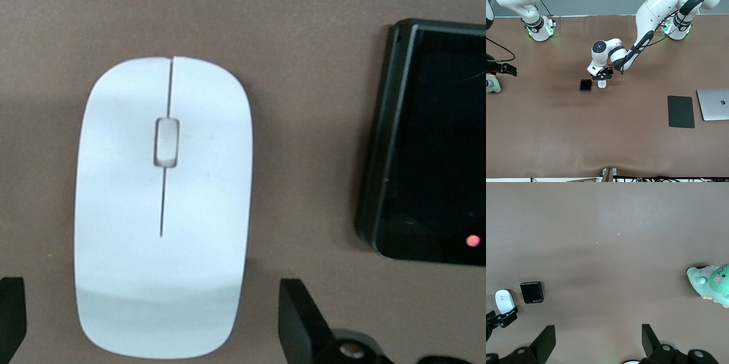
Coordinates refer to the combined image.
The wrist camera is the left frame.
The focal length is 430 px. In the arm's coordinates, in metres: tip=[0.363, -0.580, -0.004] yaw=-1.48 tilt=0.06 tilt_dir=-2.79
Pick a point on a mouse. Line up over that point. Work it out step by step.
Mouse: at (163, 224)
Going straight down, the gripper lands at: (152, 308)
Gap right in the picture ≈ 0.006 m
Gap up in the picture ≈ 0.041 m
Picture right, in the arm's axes = (cos(yaw), sin(yaw)) = (cos(-1.48), sin(-1.48)) = (0.091, -0.996)
Picture up, in the arm's axes = (-sin(yaw), cos(yaw)) = (0.996, 0.091)
Move = gap right × picture right + gap up × picture up = 0.006 × (0.091, -0.996) + 0.041 × (0.996, 0.091) = (0.041, -0.002) m
New position = tip + move = (0.363, -0.580) + (0.041, -0.002) = (0.404, -0.582) m
Distance to move = √(0.041² + (-0.002)²) = 0.041 m
Lined up to begin with (within 0.02 m)? 0.041 ≥ 0.02, so no
